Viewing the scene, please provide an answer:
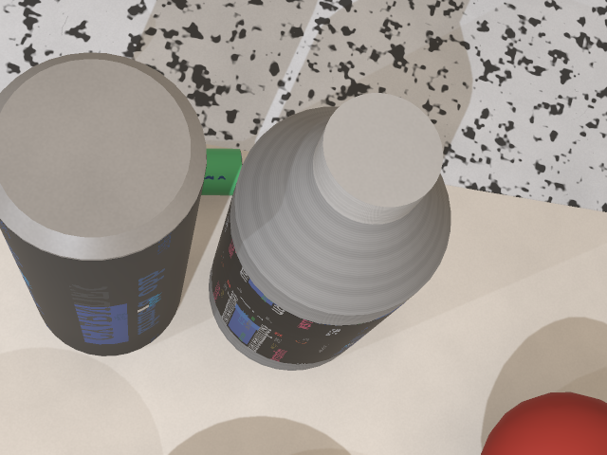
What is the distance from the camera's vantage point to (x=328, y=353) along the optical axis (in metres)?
0.30

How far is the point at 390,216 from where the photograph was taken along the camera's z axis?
0.22m

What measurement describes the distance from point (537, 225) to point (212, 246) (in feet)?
0.45

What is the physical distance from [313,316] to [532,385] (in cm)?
13.7

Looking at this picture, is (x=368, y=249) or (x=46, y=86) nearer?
(x=46, y=86)

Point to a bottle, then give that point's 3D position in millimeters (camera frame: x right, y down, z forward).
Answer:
(329, 230), at (7, 1, 226)

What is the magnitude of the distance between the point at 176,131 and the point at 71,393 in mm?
144

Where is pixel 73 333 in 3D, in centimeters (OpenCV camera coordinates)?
(-7.5, 3.4, 28.5)

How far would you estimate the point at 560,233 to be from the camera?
37.0 centimetres

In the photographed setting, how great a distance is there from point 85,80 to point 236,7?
180mm

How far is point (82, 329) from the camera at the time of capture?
10.82 inches

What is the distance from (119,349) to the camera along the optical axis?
0.31 meters

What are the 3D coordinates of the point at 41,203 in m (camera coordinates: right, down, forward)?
(-0.059, -0.005, 0.198)

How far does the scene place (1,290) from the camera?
32.2 cm

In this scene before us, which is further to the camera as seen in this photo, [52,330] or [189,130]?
[52,330]

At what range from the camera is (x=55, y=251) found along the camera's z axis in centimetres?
19.9

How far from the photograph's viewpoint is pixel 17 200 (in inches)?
7.76
